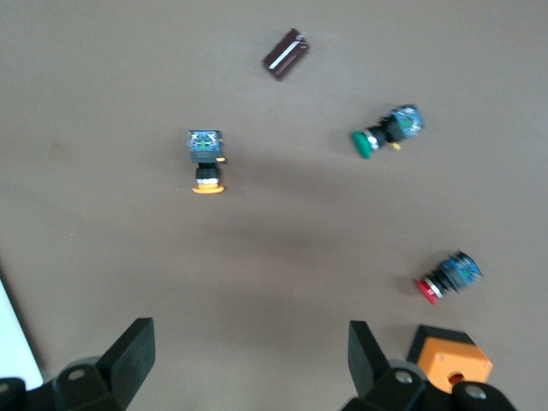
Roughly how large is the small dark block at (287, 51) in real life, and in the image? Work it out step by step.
True size ≈ 5.4 cm
Edge pixels: (270, 71), (303, 35)
Size in the image = √((303 − 270)² + (71 − 35)²) = 49 px
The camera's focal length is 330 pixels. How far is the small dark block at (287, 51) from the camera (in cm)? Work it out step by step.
Distance = focal length × true size / size in the image = 330 × 5.4 / 49 = 36.4 cm
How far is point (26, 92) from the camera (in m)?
0.418
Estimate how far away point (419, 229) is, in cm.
45.6
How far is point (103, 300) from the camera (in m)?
0.497
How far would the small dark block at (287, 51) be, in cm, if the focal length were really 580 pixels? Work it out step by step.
Distance = focal length × true size / size in the image = 580 × 5.4 / 49 = 63.9 cm
